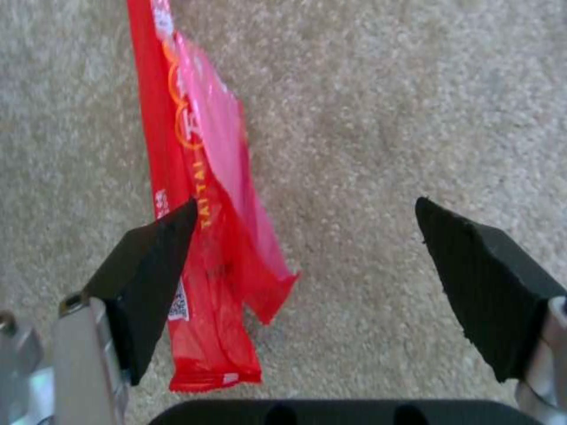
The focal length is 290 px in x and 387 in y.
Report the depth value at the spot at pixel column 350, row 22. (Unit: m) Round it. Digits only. 0.17
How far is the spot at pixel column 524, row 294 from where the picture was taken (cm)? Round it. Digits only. 7
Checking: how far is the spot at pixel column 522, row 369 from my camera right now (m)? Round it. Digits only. 0.08
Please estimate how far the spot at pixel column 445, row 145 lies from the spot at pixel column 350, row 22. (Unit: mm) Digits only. 76
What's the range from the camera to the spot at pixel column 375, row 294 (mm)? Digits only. 157
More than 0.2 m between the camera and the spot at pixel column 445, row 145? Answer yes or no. No
